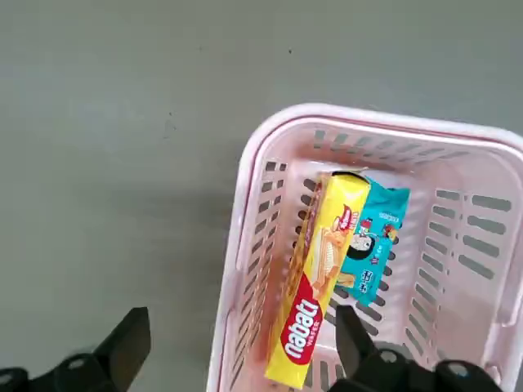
**Question:** If the gripper needs to retreat from the teal snack, does it go right or left from the camera's viewpoint?
**Answer:** left

**Question:** Which way in the image should the red logo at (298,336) be dragged so it ends up nearer the teal snack, left or right?
**Answer:** right

**Question:** Panning which way, left or right, would be a mistake if you want the yellow packet at (340,193) centred in the shot?
**Answer:** left

